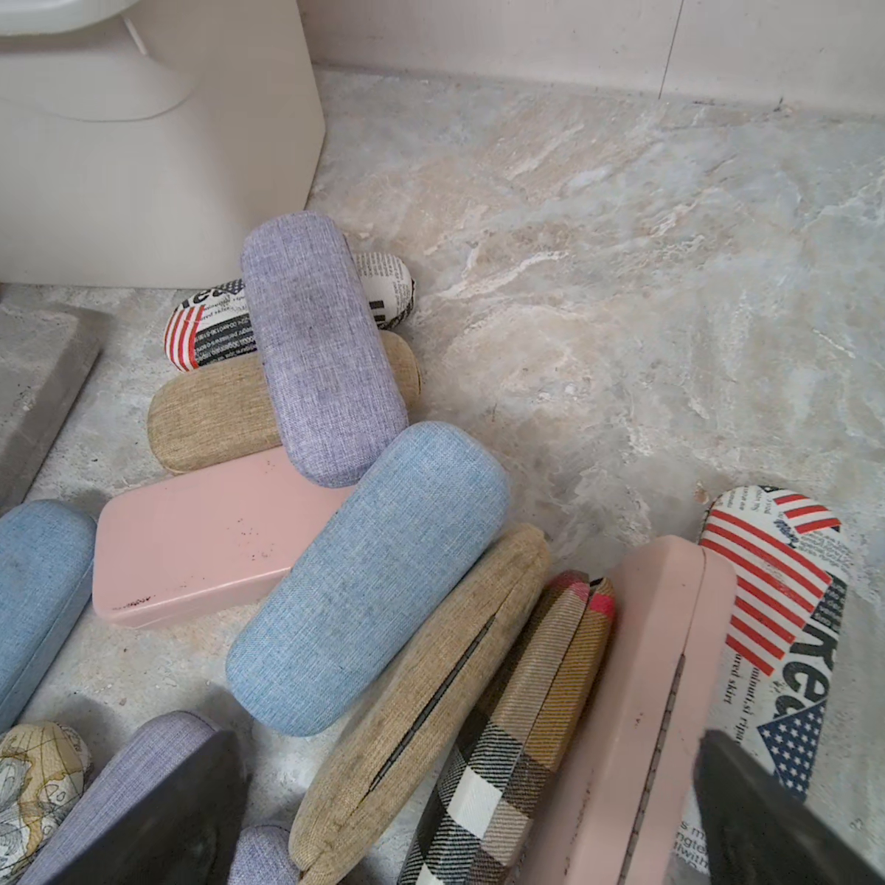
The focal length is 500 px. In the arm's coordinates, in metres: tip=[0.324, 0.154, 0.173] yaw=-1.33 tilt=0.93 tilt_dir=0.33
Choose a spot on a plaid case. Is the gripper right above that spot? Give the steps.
Plaid case: at (515, 735)
Where the gripper would land: (492, 744)
Offset right in the picture ≈ 0.009 m
Offset up in the picture ≈ 0.003 m
Picture right, in the arm's axes = (cos(yaw), sin(yaw)) = (cos(-1.33), sin(-1.33)) = (0.238, -0.971)
Picture up, in the arm's axes = (-sin(yaw), cos(yaw)) = (0.971, 0.238)
Move = offset right × picture right + offset up × picture up = 0.009 × (0.238, -0.971) + 0.003 × (0.971, 0.238) = (0.005, -0.008) m
New position = tip + move = (0.324, 0.154) + (0.005, -0.008) = (0.329, 0.146) m
Length of the move = √(0.005² + (-0.008)²) = 0.009 m
Lined up (within 0.02 m)? 0.009 < 0.02, so yes
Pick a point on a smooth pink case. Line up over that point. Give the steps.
Smooth pink case: at (200, 539)
Where the gripper would land: (492, 744)
Offset right in the picture ≈ -0.155 m
Offset up in the picture ≈ 0.086 m
Picture right, in the arm's axes = (cos(yaw), sin(yaw)) = (cos(-1.33), sin(-1.33)) = (0.238, -0.971)
Picture up, in the arm's axes = (-sin(yaw), cos(yaw)) = (0.971, 0.238)
Move = offset right × picture right + offset up × picture up = -0.155 × (0.238, -0.971) + 0.086 × (0.971, 0.238) = (0.047, 0.171) m
New position = tip + move = (0.324, 0.154) + (0.047, 0.171) = (0.371, 0.325) m
Length of the move = √(0.047² + 0.171²) = 0.177 m
Lined up before the move (within 0.02 m)? 0.177 ≥ 0.02, so no
